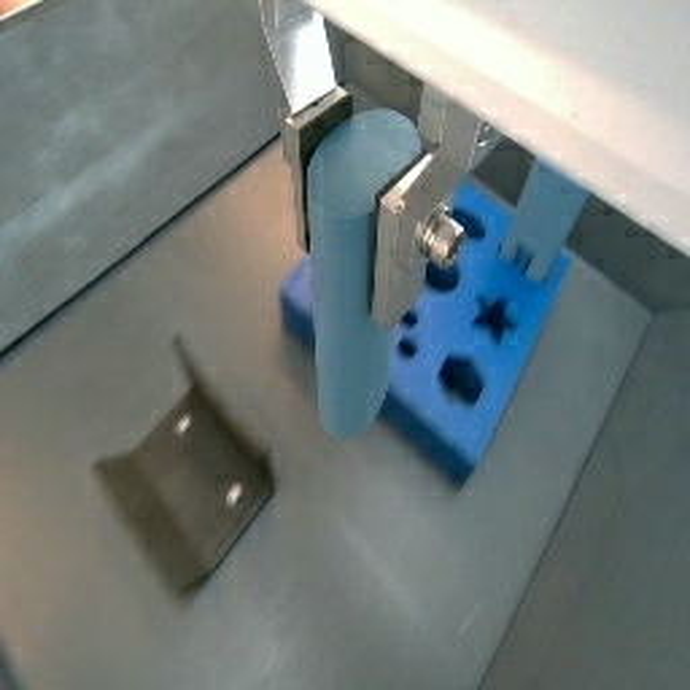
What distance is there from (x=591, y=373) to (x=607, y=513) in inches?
5.31

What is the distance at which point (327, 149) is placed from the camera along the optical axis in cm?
12.6

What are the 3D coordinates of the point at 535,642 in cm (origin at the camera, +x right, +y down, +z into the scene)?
(15.8, 17.8, 33.2)

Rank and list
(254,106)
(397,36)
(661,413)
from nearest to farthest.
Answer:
(397,36), (661,413), (254,106)

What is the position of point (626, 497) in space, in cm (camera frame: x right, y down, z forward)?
(25.4, 10.0, 36.5)

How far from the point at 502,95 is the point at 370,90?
621 millimetres

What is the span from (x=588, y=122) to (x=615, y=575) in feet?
1.179

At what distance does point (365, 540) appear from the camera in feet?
1.252

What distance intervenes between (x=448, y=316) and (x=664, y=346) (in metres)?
0.244

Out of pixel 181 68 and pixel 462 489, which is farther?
pixel 181 68

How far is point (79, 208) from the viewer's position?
471mm

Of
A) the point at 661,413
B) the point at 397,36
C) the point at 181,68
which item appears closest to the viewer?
the point at 397,36

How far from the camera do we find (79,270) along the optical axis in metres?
0.474

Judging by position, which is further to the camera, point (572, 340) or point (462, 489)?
point (572, 340)

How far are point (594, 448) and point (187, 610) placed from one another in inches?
15.80

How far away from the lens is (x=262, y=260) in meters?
0.508

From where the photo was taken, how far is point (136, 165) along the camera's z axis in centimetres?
50.1

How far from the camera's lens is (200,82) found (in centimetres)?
53.7

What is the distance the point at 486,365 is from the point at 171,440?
30.8 cm

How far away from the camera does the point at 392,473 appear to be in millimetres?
408

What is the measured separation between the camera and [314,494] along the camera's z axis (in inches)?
15.64

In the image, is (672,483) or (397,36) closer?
(397,36)

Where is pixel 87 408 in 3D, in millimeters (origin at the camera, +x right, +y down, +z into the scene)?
(-254, 49, 425)
